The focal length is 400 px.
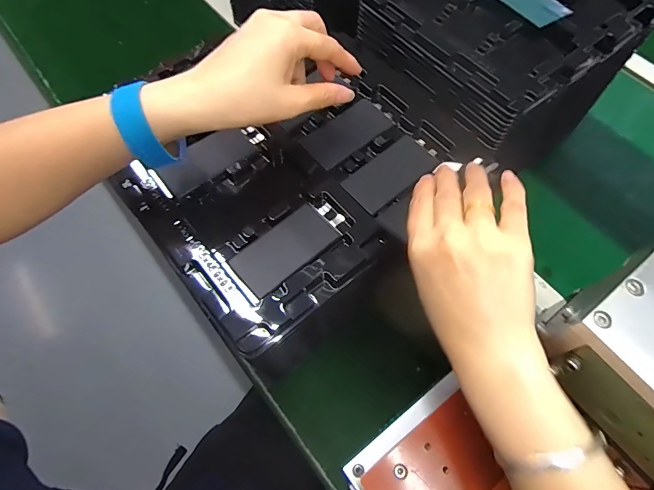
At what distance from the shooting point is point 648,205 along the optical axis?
535mm

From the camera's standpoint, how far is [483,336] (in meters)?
0.225

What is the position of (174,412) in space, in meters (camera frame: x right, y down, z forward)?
(-0.327, 0.359, 0.860)

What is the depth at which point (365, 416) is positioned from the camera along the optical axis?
15.88 inches

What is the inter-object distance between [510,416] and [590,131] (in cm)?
52.1

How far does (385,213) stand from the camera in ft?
1.089

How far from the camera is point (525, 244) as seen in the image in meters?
0.229

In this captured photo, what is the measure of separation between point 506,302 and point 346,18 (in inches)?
17.78

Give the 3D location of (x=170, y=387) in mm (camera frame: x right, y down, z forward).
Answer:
(-331, 301, 847)

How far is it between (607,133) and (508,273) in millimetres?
499

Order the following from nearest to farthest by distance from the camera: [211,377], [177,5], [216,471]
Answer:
[216,471] < [177,5] < [211,377]

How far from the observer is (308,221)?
1.084ft

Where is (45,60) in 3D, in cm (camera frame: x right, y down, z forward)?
(-44.1, -29.0, 63.3)

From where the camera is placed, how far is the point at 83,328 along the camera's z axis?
69.3cm

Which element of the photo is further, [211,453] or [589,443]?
[211,453]

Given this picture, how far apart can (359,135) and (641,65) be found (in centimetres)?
57.3

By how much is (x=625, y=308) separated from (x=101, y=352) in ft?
2.603

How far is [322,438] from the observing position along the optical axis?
16.02 inches

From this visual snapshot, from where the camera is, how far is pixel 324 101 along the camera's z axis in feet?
1.011

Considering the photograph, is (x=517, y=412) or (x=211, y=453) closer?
(x=517, y=412)

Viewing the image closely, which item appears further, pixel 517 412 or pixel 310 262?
pixel 310 262

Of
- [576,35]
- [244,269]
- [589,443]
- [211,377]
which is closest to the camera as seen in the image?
[589,443]

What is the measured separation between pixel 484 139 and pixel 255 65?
0.240 meters
